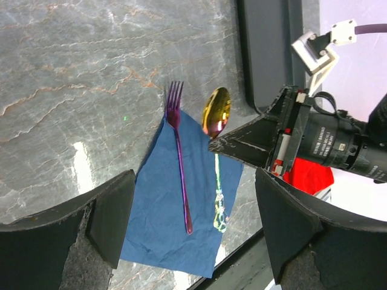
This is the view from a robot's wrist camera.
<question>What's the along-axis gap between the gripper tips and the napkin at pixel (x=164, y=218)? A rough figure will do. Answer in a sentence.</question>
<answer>Along where the gripper points, the separation between its tips and the napkin at pixel (x=164, y=218) is 4 centimetres.</answer>
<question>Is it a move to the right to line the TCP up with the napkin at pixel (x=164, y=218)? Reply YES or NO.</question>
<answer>NO</answer>
